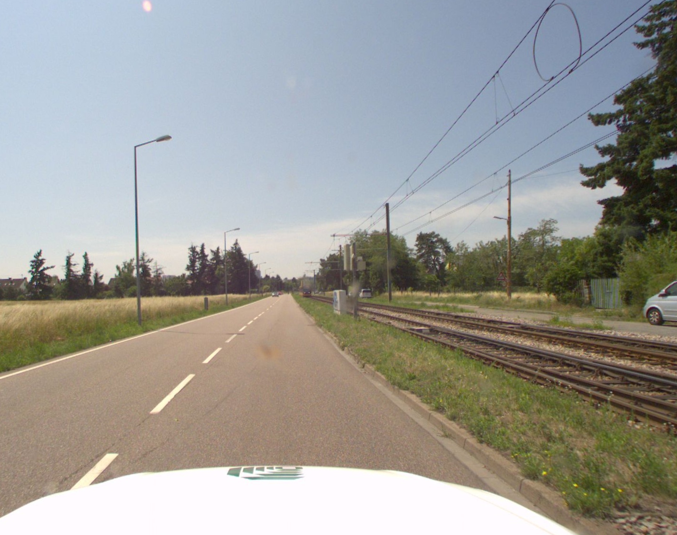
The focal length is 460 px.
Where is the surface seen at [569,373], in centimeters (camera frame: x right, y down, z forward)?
(414, 199, 943)

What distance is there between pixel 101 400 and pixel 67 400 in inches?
21.6

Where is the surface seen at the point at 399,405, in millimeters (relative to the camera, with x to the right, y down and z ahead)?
(744, 1839, 6376)

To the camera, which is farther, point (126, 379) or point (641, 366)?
point (641, 366)

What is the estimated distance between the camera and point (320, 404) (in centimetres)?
633

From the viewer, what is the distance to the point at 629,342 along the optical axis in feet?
46.5

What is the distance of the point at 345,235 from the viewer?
51.2 m

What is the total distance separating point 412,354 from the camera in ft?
30.6

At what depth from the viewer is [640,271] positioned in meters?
26.2

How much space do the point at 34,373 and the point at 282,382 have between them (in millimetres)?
5070

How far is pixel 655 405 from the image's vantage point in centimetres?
680

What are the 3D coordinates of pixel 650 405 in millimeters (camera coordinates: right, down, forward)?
(3976, 1817, 6832)

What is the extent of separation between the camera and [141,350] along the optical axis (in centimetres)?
1211

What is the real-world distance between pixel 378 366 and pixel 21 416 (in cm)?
591

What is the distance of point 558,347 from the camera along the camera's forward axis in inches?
516

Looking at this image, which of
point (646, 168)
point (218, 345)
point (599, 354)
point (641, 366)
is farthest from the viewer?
point (646, 168)

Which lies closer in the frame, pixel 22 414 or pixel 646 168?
pixel 22 414

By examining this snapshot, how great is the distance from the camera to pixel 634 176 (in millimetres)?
34849

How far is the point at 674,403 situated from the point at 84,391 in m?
8.59

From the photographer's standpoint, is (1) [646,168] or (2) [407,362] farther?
(1) [646,168]

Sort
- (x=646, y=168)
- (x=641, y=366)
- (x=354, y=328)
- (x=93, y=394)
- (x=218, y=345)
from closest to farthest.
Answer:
(x=93, y=394) < (x=641, y=366) < (x=218, y=345) < (x=354, y=328) < (x=646, y=168)

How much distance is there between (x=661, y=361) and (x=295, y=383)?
7.94 meters

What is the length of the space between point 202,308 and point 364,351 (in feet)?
99.7
